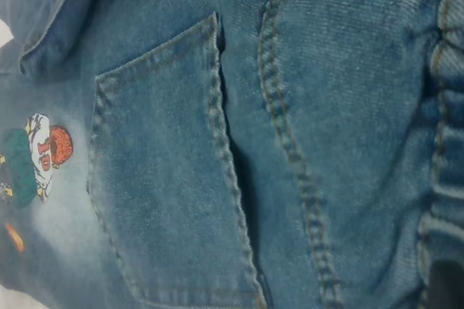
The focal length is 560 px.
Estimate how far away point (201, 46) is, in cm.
20.4
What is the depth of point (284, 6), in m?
0.161
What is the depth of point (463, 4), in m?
0.117
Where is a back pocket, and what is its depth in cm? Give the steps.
Location: (164, 189)
Endpoints: (143, 55), (188, 308)
Size in pixels = √((188 - 143)² + (308 - 55)²) = 257 px
Real size ≈ 10.8 cm
Depth = focal length × real size / size in pixels = 560 × 10.8 / 257 = 23.5 cm
